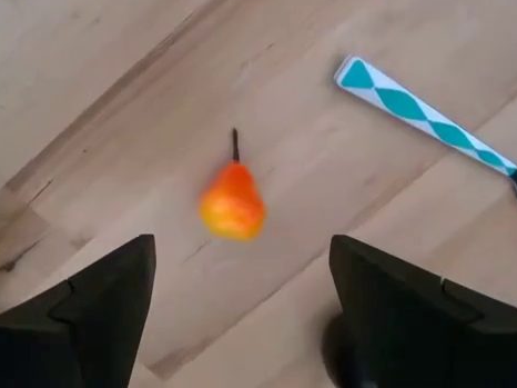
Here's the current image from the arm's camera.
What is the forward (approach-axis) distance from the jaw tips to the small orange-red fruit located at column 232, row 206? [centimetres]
Approximately 4.0 centimetres.
